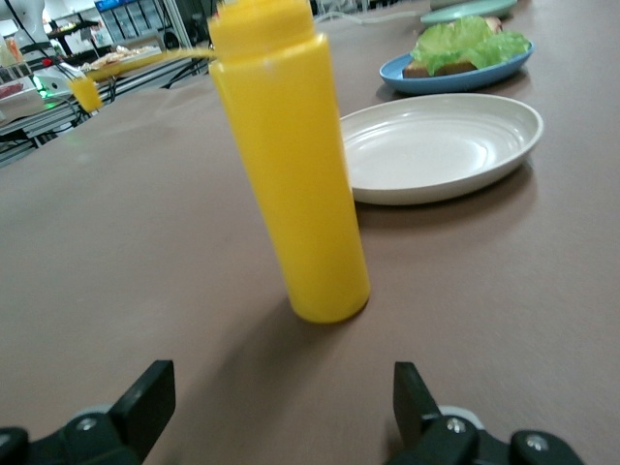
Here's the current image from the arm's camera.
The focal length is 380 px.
Which sits closer to the camera, the bottle at (x=291, y=164) or the surface at (x=604, y=241), in this frame?
Answer: The bottle at (x=291, y=164)
What's the depth to the surface at (x=4, y=181)?
Answer: Approximately 60.4cm
Straight-line distance, the bottle at (x=291, y=164) to the surface at (x=4, y=181)?
Answer: Approximately 67.6cm
Determine whether the surface at (x=389, y=210) is positioned farther from the camera than the surface at (x=186, y=418). (yes/no)
Answer: Yes
Give the depth of the surface at (x=469, y=362) relative to the camera.
Answer: Approximately 16.3cm
the surface at (x=243, y=378) further from lens than the surface at (x=132, y=225)
(yes/no)
Answer: No
